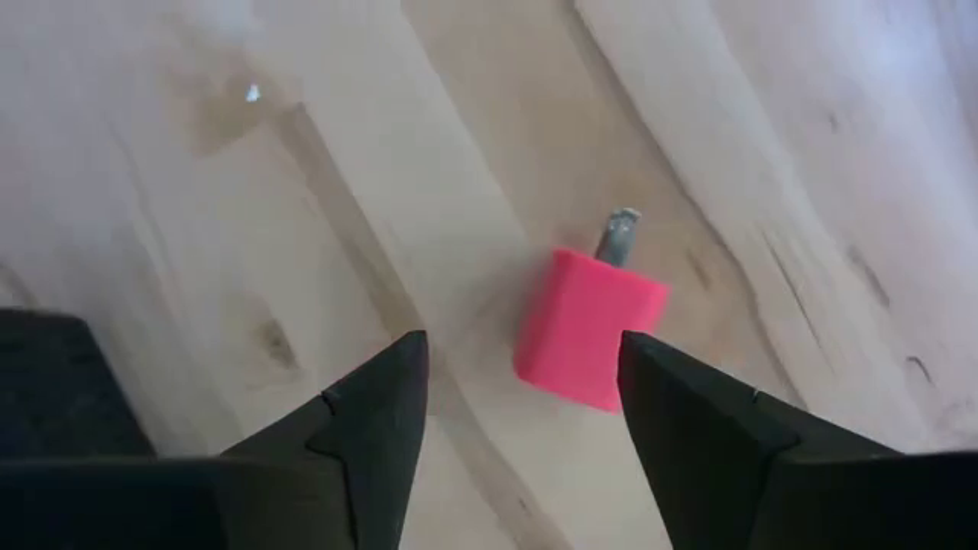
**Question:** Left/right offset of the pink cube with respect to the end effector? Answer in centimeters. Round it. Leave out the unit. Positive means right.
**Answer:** 2

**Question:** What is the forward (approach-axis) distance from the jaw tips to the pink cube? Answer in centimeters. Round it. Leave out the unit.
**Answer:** 4

